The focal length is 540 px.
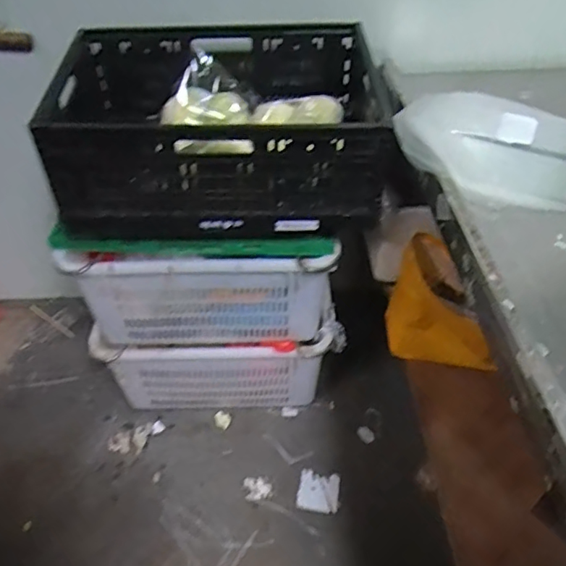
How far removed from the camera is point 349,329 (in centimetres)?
161.1

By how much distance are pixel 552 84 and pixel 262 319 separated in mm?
848

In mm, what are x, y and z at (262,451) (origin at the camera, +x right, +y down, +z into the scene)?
(-53, 436, 1393)

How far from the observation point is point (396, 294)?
1121 mm

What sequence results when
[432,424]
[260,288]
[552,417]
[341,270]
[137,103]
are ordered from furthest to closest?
[341,270] → [137,103] → [260,288] → [432,424] → [552,417]

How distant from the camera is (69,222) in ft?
3.372

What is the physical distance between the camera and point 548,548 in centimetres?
78.6

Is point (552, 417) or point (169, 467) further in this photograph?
point (169, 467)

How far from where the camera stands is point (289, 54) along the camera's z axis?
1180mm

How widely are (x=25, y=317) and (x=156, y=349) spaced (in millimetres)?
580

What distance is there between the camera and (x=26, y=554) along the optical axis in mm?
1200

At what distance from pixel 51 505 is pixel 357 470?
0.751 m

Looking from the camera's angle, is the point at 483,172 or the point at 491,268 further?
the point at 483,172

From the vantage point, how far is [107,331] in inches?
48.68

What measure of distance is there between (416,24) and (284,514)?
1193 mm

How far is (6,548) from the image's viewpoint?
1206mm

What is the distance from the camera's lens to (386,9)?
1230 mm

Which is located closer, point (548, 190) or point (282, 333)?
point (548, 190)

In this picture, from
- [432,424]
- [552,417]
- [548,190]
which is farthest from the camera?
[432,424]

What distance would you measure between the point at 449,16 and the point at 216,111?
1.903 ft

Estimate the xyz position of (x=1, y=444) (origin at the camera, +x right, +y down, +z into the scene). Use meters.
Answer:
(-0.697, 0.400, 1.331)

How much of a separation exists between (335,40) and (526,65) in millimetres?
496

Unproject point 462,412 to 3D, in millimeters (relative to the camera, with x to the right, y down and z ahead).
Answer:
(331, 239, 996)
